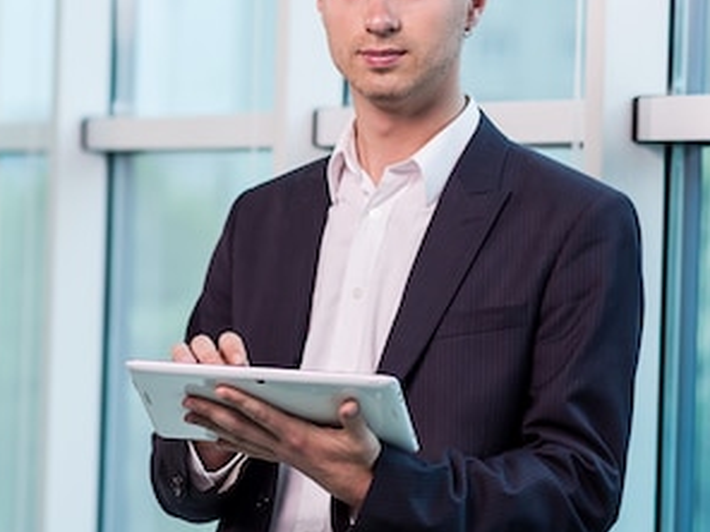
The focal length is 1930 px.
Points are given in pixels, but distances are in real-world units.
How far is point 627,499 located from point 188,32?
187 cm

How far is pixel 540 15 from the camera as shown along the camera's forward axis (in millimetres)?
3324

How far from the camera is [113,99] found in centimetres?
469

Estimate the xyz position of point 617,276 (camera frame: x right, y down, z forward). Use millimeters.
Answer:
(294, 12, 2163)

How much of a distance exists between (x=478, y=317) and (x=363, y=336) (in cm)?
16

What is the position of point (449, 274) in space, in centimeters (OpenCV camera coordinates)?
(11, 1, 222)

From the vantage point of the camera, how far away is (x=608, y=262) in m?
2.16

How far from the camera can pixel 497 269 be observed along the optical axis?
221 cm

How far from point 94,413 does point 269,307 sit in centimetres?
235

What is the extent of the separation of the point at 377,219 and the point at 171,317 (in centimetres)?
219

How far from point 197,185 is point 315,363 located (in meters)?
2.13

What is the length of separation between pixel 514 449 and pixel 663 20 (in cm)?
112

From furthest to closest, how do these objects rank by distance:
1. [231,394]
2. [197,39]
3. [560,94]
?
[197,39] > [560,94] > [231,394]

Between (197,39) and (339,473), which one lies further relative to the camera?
(197,39)

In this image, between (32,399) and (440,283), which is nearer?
(440,283)

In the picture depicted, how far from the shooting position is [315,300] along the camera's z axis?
7.75 ft

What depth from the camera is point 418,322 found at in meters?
2.21

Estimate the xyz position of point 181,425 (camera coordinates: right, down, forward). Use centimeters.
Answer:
(-20, 18, 218)

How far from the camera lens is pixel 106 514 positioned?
4668mm

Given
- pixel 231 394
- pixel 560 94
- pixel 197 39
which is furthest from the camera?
pixel 197 39

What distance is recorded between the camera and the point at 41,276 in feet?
15.2

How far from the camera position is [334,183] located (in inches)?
95.7

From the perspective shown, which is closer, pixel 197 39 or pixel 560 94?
pixel 560 94
